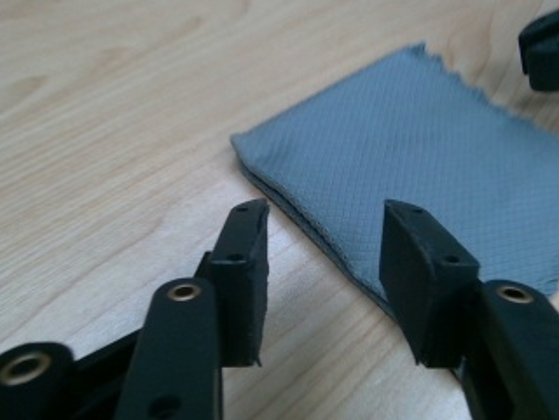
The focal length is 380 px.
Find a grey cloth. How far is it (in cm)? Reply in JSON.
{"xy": [400, 135], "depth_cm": 16.8}
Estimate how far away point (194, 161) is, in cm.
15.0
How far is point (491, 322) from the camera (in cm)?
6.3
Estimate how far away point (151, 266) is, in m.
0.124
